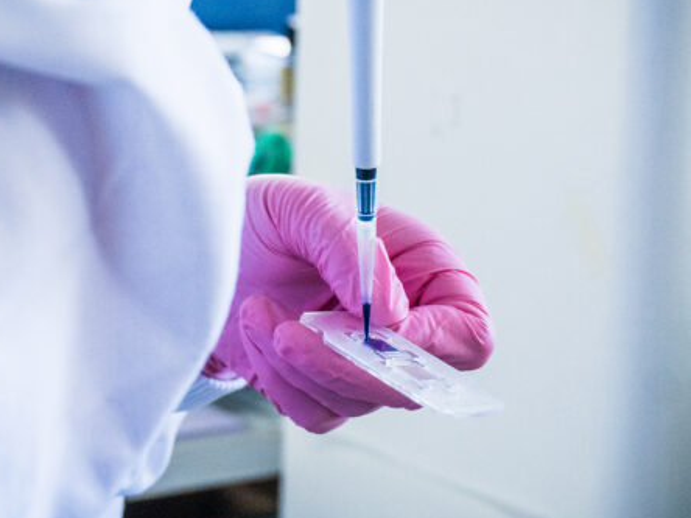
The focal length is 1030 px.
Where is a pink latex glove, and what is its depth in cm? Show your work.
Location: (329, 279)
Edge pixels: (235, 294), (484, 310)
Span in the image = √((484 - 235)² + (310 - 294)²) = 250 px
Actual span ≈ 9.5 cm
Depth = focal length · actual span / span in the image = 1030 · 9.5 / 250 = 39.1 cm
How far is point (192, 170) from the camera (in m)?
0.27
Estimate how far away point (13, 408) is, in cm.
26.3
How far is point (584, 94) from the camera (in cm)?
57.4
